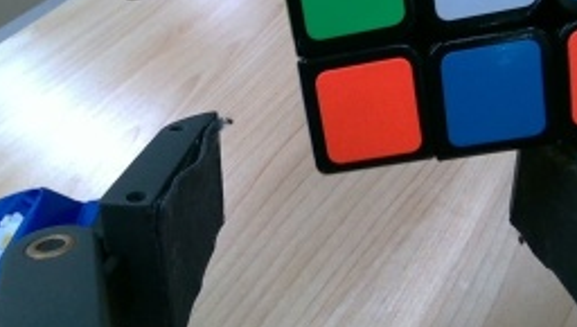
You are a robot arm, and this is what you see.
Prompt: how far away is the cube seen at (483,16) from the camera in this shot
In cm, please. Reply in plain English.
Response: 7.8 centimeters, roughly.

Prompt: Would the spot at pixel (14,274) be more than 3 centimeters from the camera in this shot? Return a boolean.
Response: true

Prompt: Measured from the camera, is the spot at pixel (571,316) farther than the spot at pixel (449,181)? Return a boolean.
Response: false

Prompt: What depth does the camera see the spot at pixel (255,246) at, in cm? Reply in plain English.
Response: Roughly 20.3 centimeters from the viewpoint.

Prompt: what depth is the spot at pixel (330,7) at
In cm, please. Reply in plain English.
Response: It's 8.0 centimeters away.

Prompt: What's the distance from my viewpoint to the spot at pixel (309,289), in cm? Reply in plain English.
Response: Approximately 18.2 centimeters.

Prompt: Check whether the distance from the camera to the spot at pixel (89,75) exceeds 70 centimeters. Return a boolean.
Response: false

